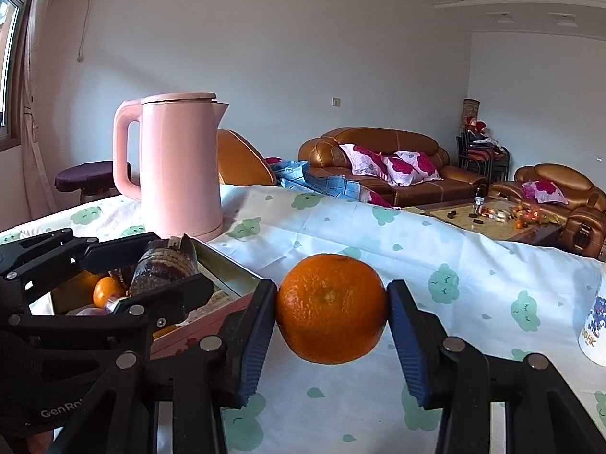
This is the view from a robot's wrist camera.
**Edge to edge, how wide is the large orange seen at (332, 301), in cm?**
Around 4.2 cm

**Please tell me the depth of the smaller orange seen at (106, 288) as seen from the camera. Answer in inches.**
Around 9.1 in

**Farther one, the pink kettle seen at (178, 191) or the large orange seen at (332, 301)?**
The pink kettle

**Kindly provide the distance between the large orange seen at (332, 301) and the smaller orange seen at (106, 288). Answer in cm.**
Around 26.7 cm

